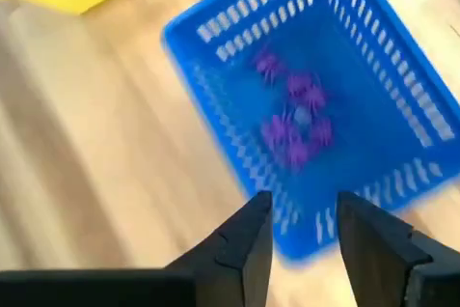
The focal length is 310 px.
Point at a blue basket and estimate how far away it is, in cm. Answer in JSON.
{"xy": [418, 121], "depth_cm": 18.4}
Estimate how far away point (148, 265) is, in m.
0.229
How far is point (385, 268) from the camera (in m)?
0.069
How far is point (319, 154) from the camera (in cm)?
21.3
